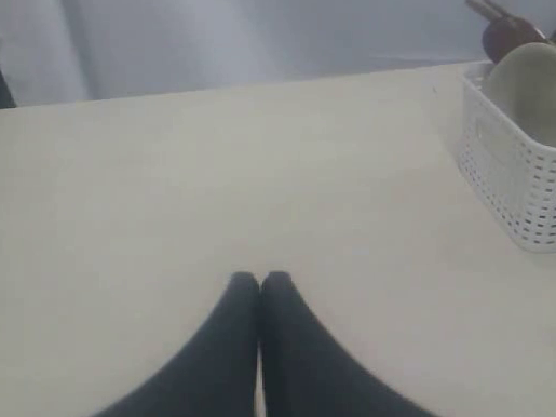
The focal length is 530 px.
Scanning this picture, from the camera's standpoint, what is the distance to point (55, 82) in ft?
2.50

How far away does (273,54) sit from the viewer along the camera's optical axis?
79.5 cm

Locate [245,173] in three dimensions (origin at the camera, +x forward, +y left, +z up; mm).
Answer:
(533, 33, 35)

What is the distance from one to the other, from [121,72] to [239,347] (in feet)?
2.50

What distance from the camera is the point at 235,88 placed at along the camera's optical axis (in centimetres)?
70.6

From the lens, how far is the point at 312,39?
789 millimetres

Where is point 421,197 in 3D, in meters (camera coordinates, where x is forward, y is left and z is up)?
(0.481, -0.129, 0.010)

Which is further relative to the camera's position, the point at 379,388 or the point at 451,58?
the point at 451,58

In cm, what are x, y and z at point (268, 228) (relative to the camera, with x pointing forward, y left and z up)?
(46.0, 0.8, -1.7)

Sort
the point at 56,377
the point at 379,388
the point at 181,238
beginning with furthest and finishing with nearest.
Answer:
the point at 181,238
the point at 56,377
the point at 379,388

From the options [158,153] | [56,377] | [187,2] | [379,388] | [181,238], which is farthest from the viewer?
[187,2]

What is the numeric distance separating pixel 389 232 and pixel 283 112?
0.25m

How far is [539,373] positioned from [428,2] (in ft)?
1.97

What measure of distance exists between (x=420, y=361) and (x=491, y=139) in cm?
19.7

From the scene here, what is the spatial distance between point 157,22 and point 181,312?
501mm

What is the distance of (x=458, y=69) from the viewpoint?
27.54 inches

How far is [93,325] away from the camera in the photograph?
1.266 ft

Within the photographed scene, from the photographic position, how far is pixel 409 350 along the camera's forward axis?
0.35 m

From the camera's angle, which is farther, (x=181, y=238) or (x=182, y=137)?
(x=182, y=137)

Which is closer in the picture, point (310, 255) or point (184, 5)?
point (310, 255)

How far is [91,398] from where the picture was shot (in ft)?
1.11

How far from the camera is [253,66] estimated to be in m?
0.80

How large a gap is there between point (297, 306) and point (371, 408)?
0.03 m
